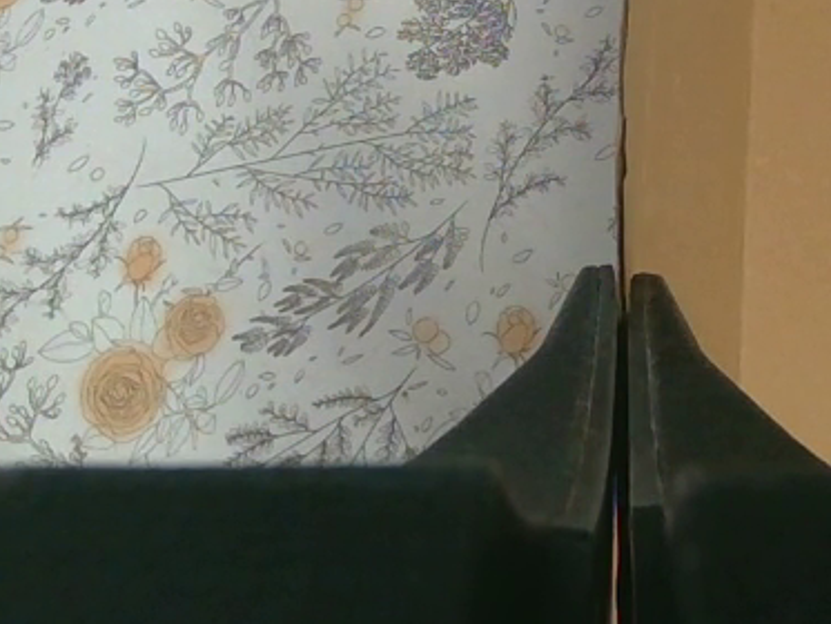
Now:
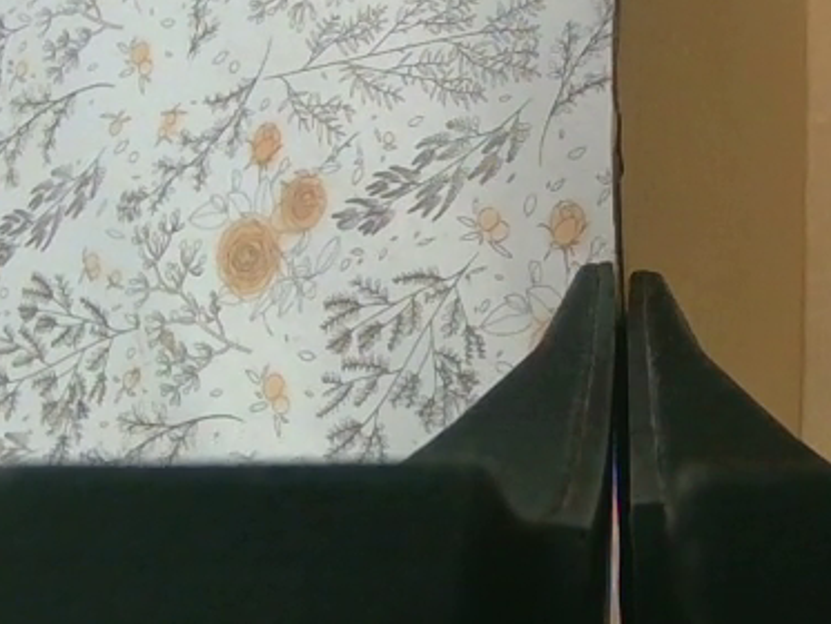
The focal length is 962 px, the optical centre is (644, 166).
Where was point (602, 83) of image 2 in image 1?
[545, 182]
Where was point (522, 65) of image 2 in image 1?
[455, 167]
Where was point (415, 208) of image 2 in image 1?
[337, 323]
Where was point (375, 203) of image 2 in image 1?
[287, 321]
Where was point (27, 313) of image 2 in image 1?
out of view
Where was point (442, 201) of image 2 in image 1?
[369, 314]
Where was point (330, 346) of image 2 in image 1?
hidden
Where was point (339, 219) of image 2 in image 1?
[243, 341]
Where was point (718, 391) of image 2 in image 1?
on the gripper
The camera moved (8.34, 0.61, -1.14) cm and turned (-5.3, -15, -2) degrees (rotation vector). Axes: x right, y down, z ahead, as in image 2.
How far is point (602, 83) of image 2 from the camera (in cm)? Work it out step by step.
Match in image 1: (545, 182)
Lens distortion: small
Corrected for the turn = (545, 182) rotated by (5.3, 15, 2) degrees = (800, 93)
Shift in x = 800 − 602 = 198 px
Pixels from centre = 800 − 644 = 156 px
Depth = (focal length × move right − pixels from centre × move ahead) ÷ shift = (962 × 8.34 − 156 × (-1.14)) ÷ 198 = (8023.08 − (-177.84)) ÷ 198 = 8200.92 ÷ 198 = 41.4 cm
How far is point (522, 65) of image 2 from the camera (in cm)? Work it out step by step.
Match in image 1: (455, 167)
Lens distortion: small
Corrected for the turn = (455, 167) rotated by (5.3, 15, 2) degrees = (711, 76)
Shift in x = 711 − 522 = 189 px
Pixels from centre = 711 − 644 = 67 px
Depth = (focal length × move right − pixels from centre × move ahead) ÷ shift = (962 × 8.34 − 67 × (-1.14)) ÷ 189 = (8023.08 − (-76.38)) ÷ 189 = 8099.46 ÷ 189 = 42.9 cm
